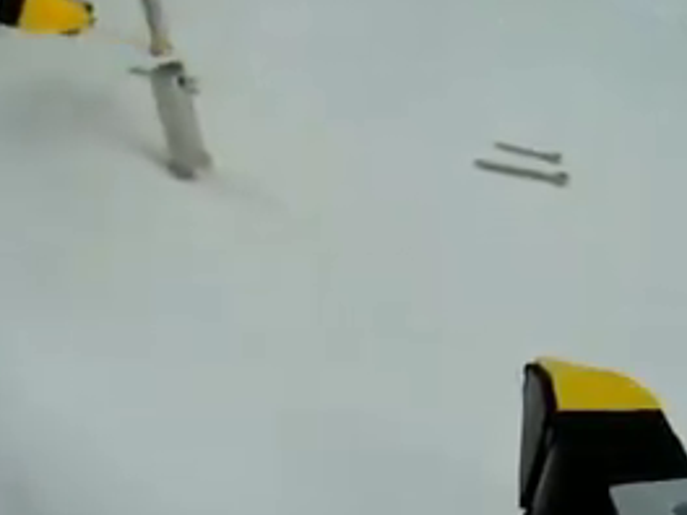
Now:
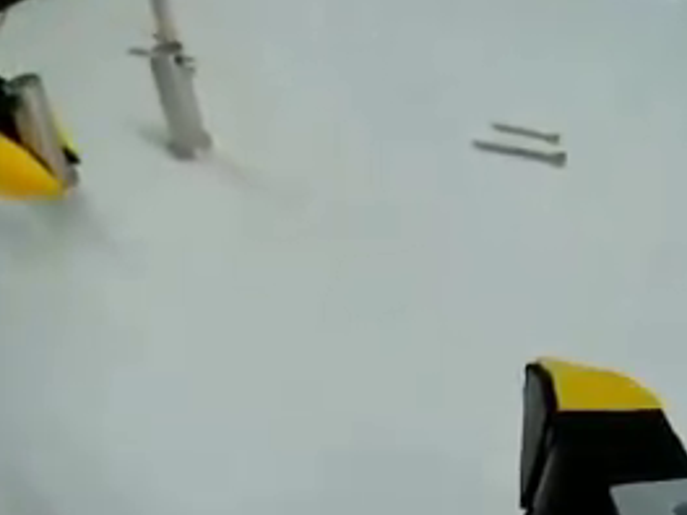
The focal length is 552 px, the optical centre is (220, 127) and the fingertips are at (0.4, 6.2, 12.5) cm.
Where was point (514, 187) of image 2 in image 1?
[513, 206]
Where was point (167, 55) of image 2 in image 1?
[169, 76]
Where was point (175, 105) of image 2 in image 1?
[176, 125]
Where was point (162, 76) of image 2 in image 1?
[162, 96]
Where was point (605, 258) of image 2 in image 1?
[604, 275]
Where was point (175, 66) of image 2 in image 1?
[177, 86]
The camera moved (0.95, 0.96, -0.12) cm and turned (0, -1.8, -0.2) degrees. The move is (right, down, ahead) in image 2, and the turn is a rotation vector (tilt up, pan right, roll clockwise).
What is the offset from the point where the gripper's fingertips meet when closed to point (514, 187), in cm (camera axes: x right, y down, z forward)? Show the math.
Same point in image 1: (513, 206)
Lens distortion: too large to triangulate
Depth by eye ≈ 24.3 cm
Right of the camera ≈ 14.5 cm
Down from the camera ≈ 3.0 cm
From the fingertips = (right, down, depth) - fingertips = (14.5, 3.0, 24.3) - (0.4, 6.2, 12.5) = (14.1, -3.2, 11.8) cm
Between the fingers? no
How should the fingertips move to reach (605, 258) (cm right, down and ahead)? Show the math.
Same point in image 1: (604, 275)
Lens distortion: too large to triangulate
Depth by eye ≈ 19.2 cm
Right of the camera ≈ 16.7 cm
Down from the camera ≈ 5.7 cm
From the fingertips = (right, down, depth) - fingertips = (16.7, 5.7, 19.2) - (0.4, 6.2, 12.5) = (16.3, -0.5, 6.7) cm
Between the fingers? no
